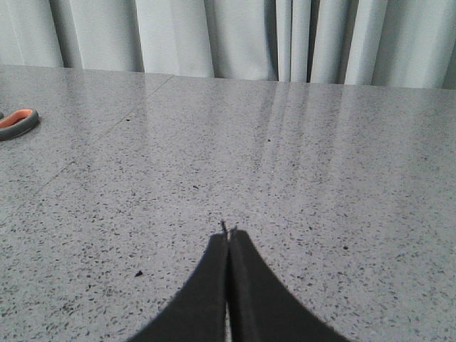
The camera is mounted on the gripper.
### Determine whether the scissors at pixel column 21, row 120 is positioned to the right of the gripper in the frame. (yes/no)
no

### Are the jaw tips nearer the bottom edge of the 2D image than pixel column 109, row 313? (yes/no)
no

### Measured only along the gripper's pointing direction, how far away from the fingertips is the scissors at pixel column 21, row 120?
12 inches

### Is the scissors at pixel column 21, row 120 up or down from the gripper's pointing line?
down

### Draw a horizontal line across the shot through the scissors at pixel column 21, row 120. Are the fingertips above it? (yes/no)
no

